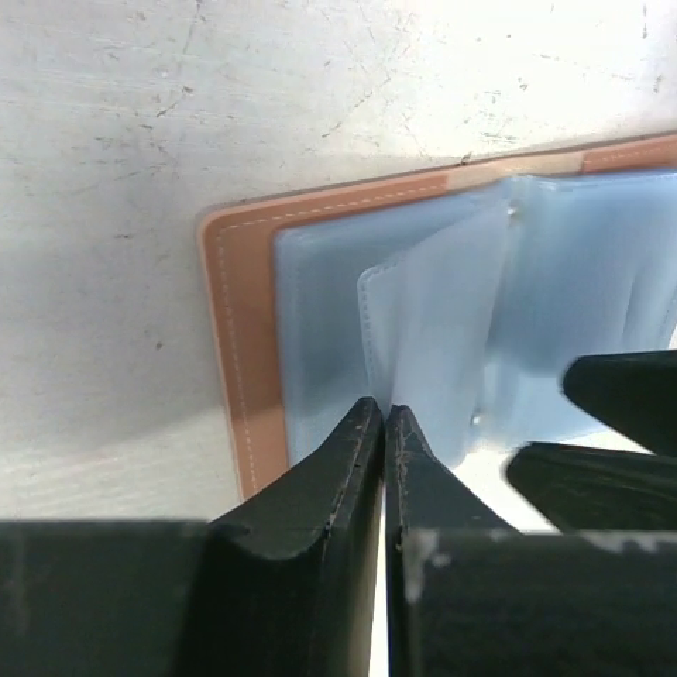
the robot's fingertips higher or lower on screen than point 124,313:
lower
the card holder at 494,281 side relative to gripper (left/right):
right
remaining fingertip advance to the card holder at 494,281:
5 cm
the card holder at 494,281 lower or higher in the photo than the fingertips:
higher
